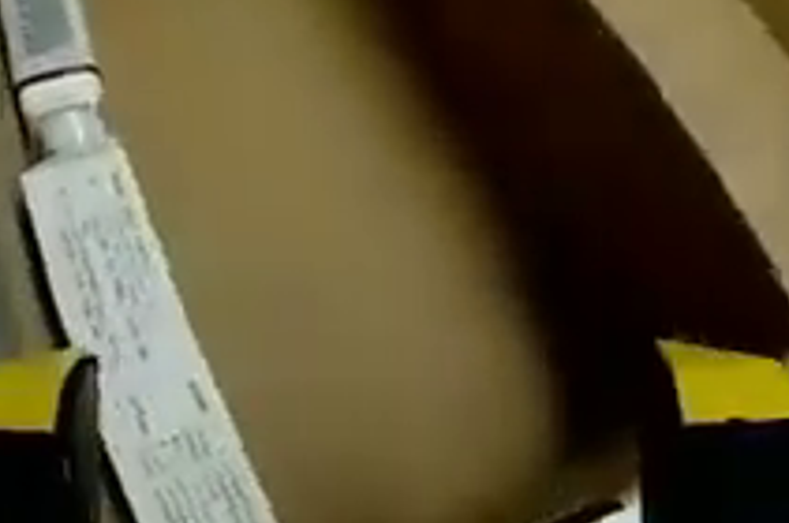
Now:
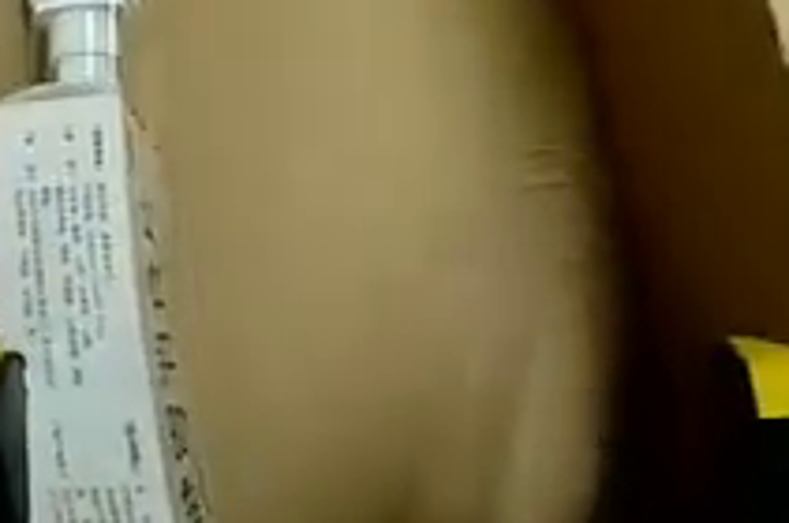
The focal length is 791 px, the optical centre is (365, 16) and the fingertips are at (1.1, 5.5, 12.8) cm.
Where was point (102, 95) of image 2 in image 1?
[110, 154]
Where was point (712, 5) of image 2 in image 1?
[557, 31]
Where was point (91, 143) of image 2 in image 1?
[111, 185]
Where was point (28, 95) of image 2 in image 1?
[51, 163]
